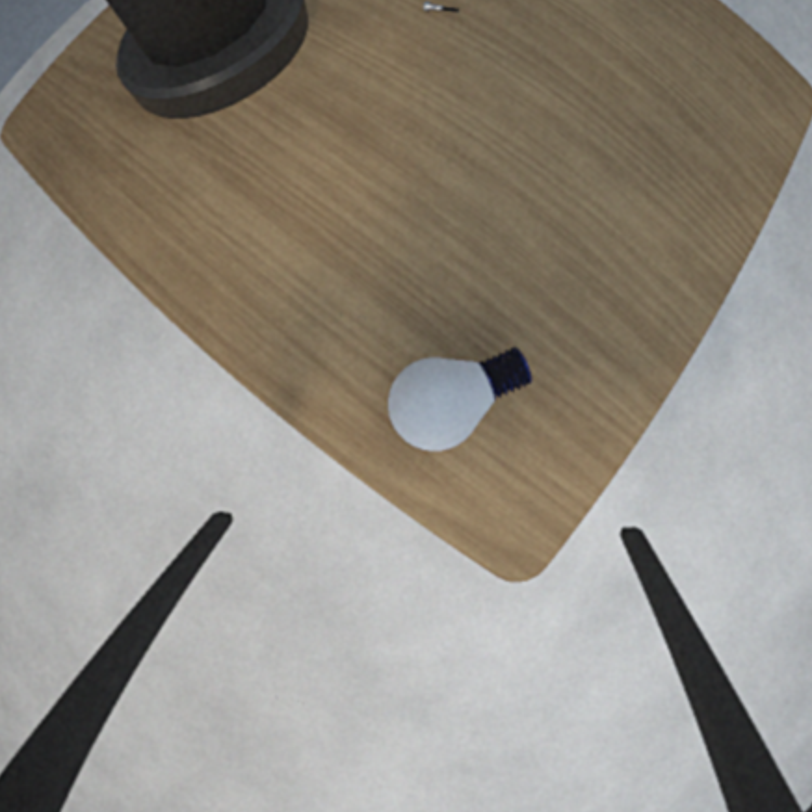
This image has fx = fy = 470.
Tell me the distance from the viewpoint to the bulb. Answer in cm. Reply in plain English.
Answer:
The distance between the lens and the bulb is 13.6 centimeters.
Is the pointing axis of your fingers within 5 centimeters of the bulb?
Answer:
Yes
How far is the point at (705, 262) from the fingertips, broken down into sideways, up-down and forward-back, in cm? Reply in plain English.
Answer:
Using the gripper's own axes, the move from the fingertips to the point at (705, 262) is 11.3 centimeters right, 6.2 centimeters up and 9.4 centimeters forward.
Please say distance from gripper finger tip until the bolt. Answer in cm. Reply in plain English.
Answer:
The bolt lies roughly 21.2 centimeters from the fingertips.
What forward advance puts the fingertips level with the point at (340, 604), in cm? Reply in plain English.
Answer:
Only counting the approach direction, the point at (340, 604) is forward of the fingertip plane by 3.2 centimeters.
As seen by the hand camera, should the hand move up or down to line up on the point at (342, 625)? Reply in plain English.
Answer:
In the camera picture, the vertical way to aim at the point at (342, 625) is down.
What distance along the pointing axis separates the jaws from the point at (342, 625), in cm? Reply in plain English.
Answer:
Looking down the gripper's axis, the fingertips are behind the point at (342, 625) by 2.9 centimeters.
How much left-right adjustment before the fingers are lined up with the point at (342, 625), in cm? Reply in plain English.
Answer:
Lining my fingers up with the point at (342, 625) takes a sideways move of 3.6 centimeters left.
